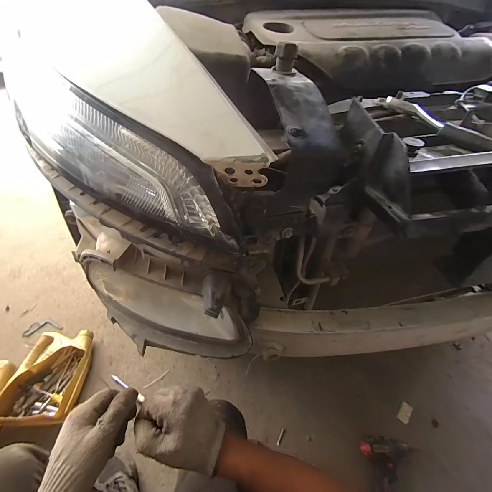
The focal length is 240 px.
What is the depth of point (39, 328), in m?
1.026
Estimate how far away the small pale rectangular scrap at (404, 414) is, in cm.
84.4
